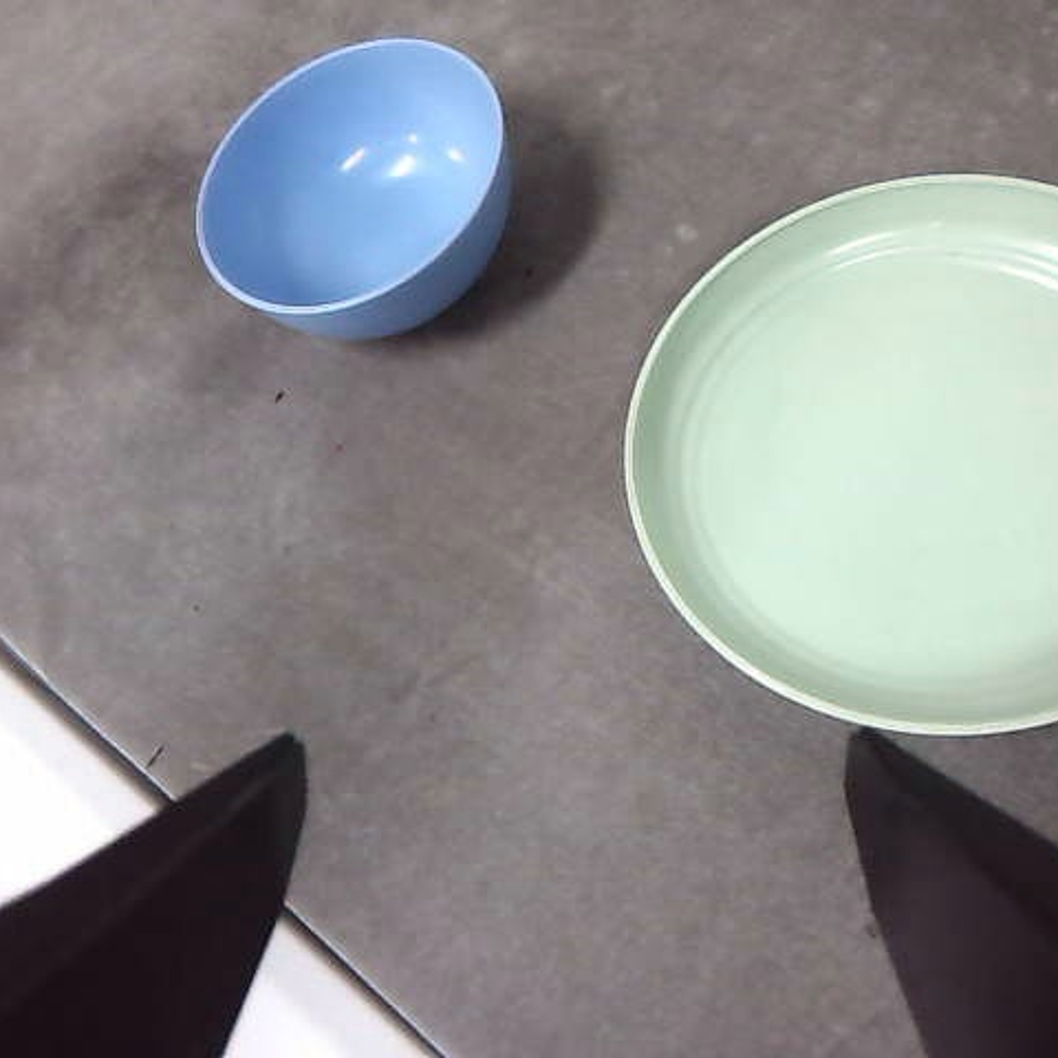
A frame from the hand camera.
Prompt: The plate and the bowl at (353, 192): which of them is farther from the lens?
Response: the bowl

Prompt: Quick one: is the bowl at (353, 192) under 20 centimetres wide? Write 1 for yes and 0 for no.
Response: 1

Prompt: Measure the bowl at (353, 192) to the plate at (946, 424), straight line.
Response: around 27.8 centimetres

